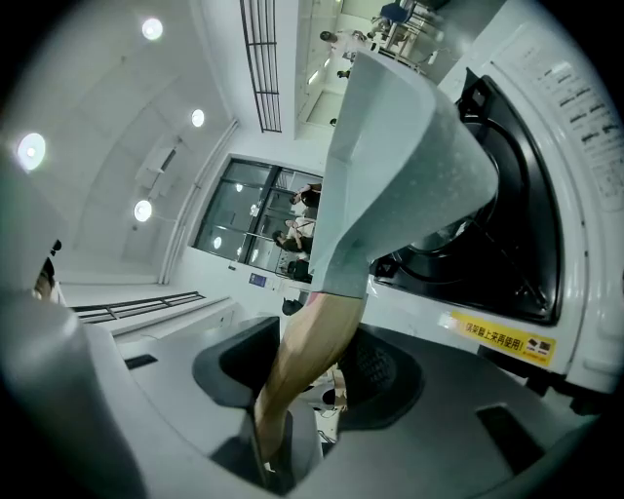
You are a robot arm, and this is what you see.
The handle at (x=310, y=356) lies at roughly 2.6 in from the camera.
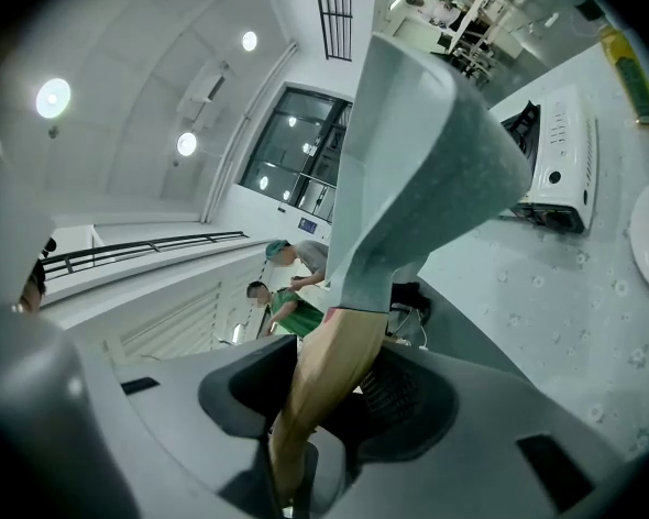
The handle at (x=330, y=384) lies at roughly 2.6 in from the camera.
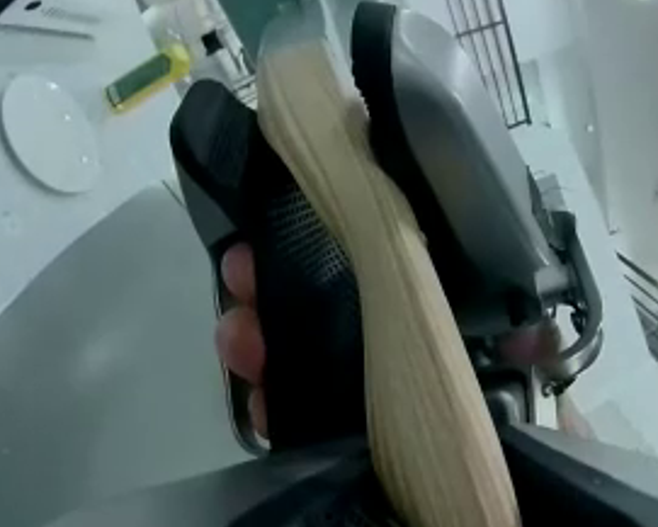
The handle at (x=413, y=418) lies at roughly 3.1 in from the camera.
